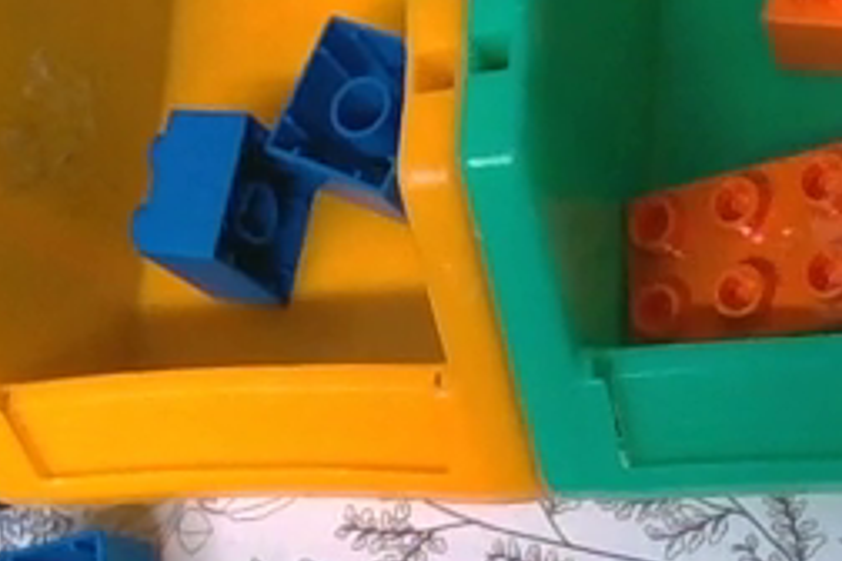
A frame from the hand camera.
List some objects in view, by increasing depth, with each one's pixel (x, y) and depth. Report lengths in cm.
1. blue toy brick: [218, 215]; 25.9 cm
2. blue toy brick: [342, 125]; 26.6 cm

